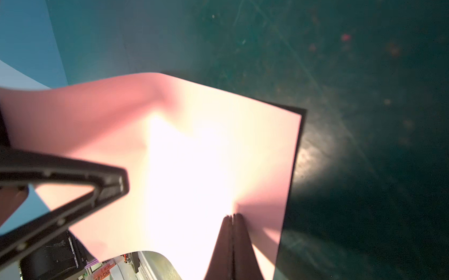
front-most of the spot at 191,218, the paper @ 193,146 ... The paper @ 193,146
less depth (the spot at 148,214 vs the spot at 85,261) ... The spot at 148,214
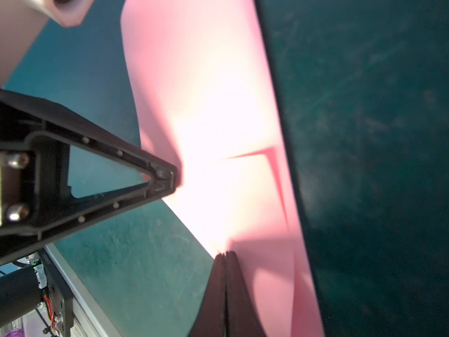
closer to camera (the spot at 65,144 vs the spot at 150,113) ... The spot at 65,144
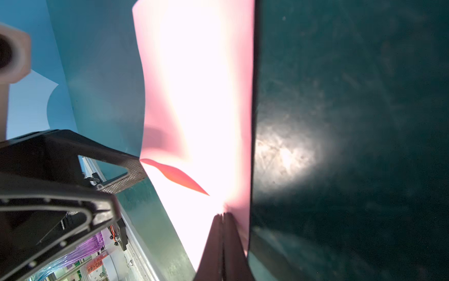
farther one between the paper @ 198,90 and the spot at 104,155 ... The spot at 104,155
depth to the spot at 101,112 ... 247 millimetres
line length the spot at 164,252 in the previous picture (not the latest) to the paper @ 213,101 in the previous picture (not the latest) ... 101 millimetres
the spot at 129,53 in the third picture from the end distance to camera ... 140 millimetres
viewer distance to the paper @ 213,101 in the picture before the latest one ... 93 millimetres
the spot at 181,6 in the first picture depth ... 84 millimetres
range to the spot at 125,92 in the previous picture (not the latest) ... 135 millimetres
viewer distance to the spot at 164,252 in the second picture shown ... 133 millimetres
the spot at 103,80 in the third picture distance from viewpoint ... 198 millimetres
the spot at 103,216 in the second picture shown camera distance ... 97 millimetres
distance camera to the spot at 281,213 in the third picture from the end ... 77 millimetres
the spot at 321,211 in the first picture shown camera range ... 65 millimetres
